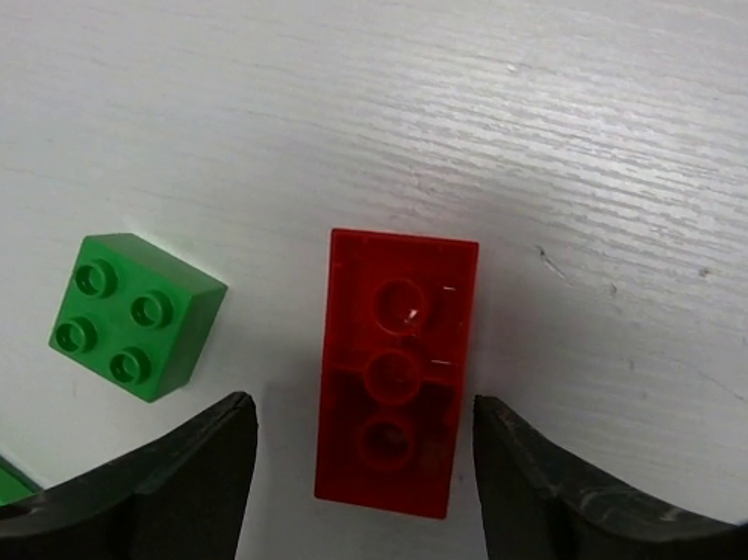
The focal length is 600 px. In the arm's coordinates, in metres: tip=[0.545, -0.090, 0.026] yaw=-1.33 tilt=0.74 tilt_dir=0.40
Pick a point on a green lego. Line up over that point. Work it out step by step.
Green lego: at (138, 312)
Where the gripper would land: (362, 408)
Gap right in the image: about -0.054 m
Gap up in the image: about 0.025 m
Image right, in the arm's axes = (cos(yaw), sin(yaw)) = (cos(-1.33), sin(-1.33)) = (0.238, -0.971)
Image up, in the arm's axes = (-sin(yaw), cos(yaw)) = (0.971, 0.238)
Move = gap right * image right + gap up * image up = -0.054 * (0.238, -0.971) + 0.025 * (0.971, 0.238) = (0.011, 0.058) m
Target = tip + move = (0.545, -0.090) + (0.011, 0.058) = (0.556, -0.032) m
Distance to move = sqrt(0.011^2 + 0.058^2) = 0.059 m
Lined up already (within 0.02 m)? 0.059 >= 0.02, so no
